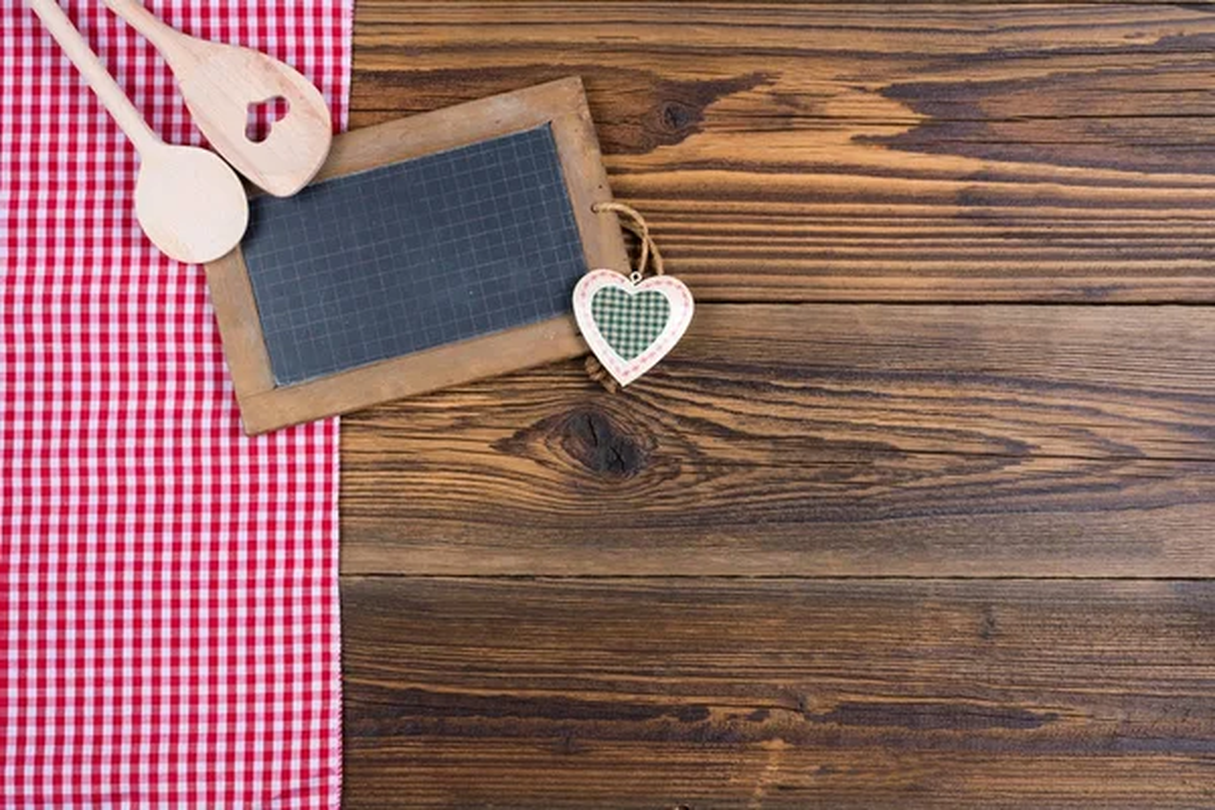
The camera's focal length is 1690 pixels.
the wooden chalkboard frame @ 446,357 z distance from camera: 88 cm
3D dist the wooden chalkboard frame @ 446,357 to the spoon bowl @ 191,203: 15 cm
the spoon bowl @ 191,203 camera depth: 87 cm
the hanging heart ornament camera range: 88 cm
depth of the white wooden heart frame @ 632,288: 88 cm
